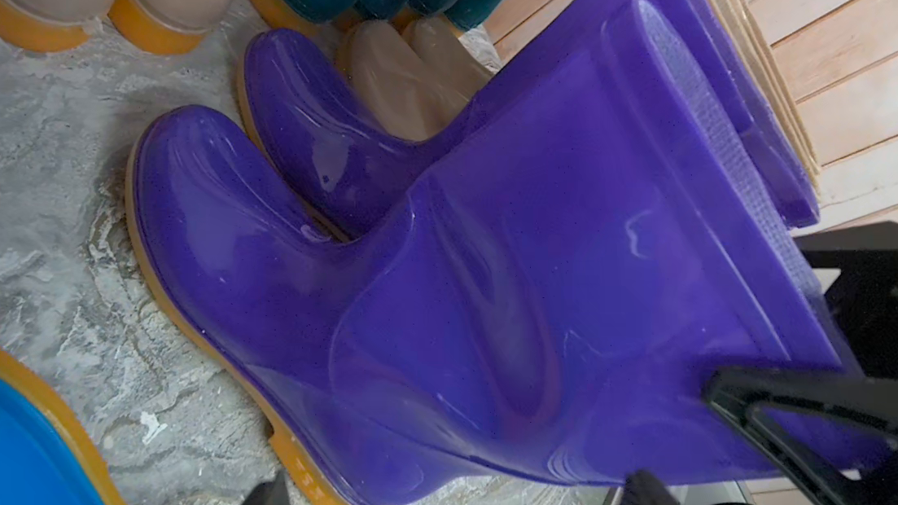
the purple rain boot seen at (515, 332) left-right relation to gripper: right
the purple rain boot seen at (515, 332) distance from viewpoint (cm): 19
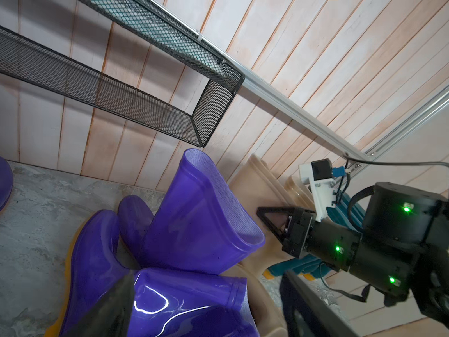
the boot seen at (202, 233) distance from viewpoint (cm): 24
